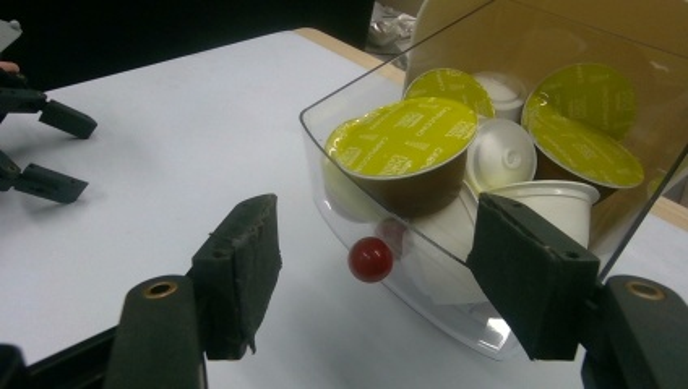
Depth reading at the spot at pixel <202, 201>? A rough figure will do. Spell it out.
=> Thirty centimetres.
Depth reading at the spot at pixel <455, 125>? A rough figure will do. Spell it out.
=> Seventeen centimetres.
Depth reading at the spot at pixel <328, 65>? A rough figure will do. Spell it out.
=> Fifty-one centimetres.
Depth reading at the spot at pixel <86, 38>? A rough figure will do. Spell it out.
=> Sixty-nine centimetres.
